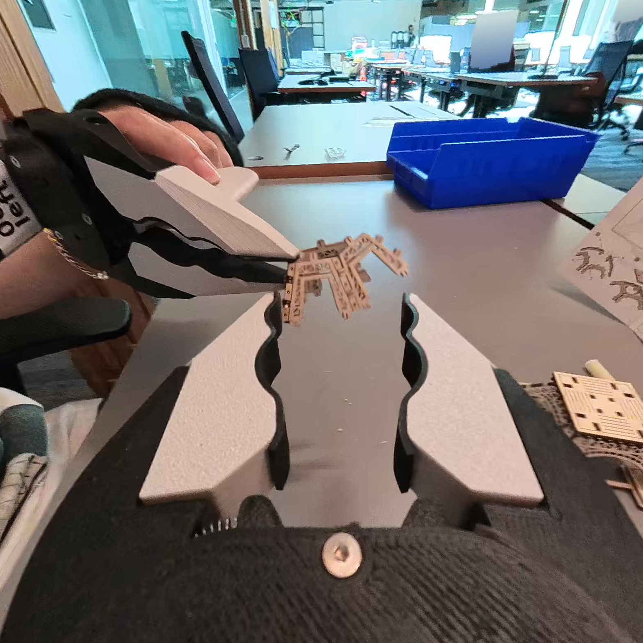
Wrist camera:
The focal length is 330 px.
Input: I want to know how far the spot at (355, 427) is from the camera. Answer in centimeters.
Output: 23.1 centimeters
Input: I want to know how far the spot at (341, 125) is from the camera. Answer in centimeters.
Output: 110.7 centimeters
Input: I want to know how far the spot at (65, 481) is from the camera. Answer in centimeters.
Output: 21.4 centimeters
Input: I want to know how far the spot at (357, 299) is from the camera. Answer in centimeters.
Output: 14.1 centimeters
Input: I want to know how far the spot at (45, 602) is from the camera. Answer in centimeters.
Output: 5.0 centimeters
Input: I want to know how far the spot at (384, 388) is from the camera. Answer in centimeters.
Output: 25.7 centimeters
